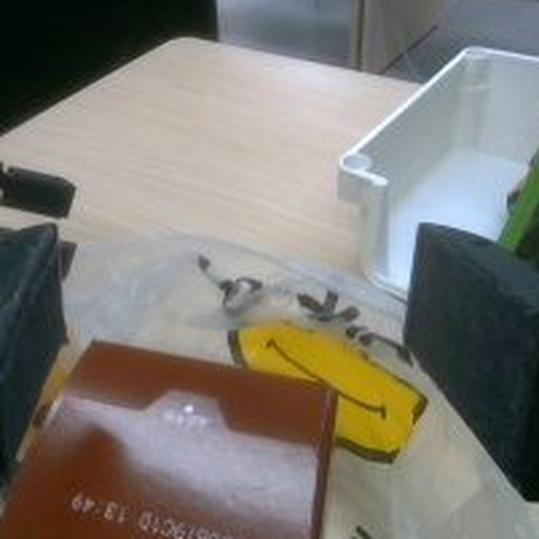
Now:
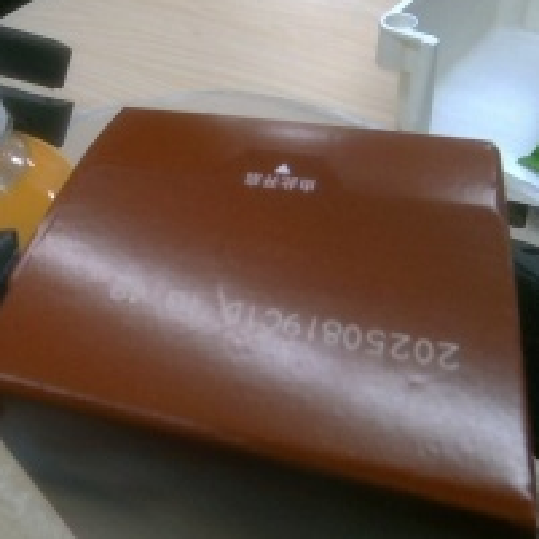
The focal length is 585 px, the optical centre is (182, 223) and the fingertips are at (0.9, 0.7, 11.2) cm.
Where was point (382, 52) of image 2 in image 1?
[341, 188]
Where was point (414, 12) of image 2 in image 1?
[369, 153]
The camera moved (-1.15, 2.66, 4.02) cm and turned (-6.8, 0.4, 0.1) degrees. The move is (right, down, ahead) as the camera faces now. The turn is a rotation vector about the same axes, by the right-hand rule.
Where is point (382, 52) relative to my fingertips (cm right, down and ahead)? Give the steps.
In image 1: (341, 188)
Lens distortion: small
Without the rotation = (341, 188) rotated by (6.8, -0.4, -0.1) degrees = (339, 117)
Parallax in y = 117 − 52 = 65 px
Pixels from centre = 117 − 223 = -106 px
Depth = (focal length × move down − pixels from centre × move ahead) ÷ parallax = (585 × 2.66 − (-106) × 4.02) ÷ 65 = (1556.1 − (-426.12)) ÷ 65 = 1982.22 ÷ 65 = 30.5 cm
Right of the camera = (x − centre x) × depth ÷ focal length = (382 − 182) × 30.5 ÷ 585 = 10.4 cm
Down from the camera = (y − centre y) × depth ÷ focal length = (52 − 223) × 30.5 ÷ 585 = -8.9 cm
Offset = (right, down, depth) − fingertips = (10.4, -8.9, 30.5) − (0.9, 0.7, 11.2) = (9.5, -9.6, 19.3) cm
Between the fingers? no
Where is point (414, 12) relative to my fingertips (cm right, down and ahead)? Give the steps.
In image 1: (369, 153)
Lens distortion: small
Without the rotation = (369, 153) rotated by (6.8, -0.4, -0.1) degrees = (368, 81)
Parallax in y = 81 − 12 = 69 px
Pixels from centre = 81 − 223 = -142 px
Depth = (focal length × move down − pixels from centre × move ahead) ÷ parallax = (585 × 2.66 − (-142) × 4.02) ÷ 69 = (1556.1 − (-570.84)) ÷ 69 = 2126.94 ÷ 69 = 30.8 cm
Right of the camera ≈ 12.4 cm
Down from the camera ≈ -11.3 cm
Offset = (right, down, depth) − fingertips = (12.4, -11.3, 30.8) − (0.9, 0.7, 11.2) = (11.5, -12.0, 19.6) cm
Between the fingers? no
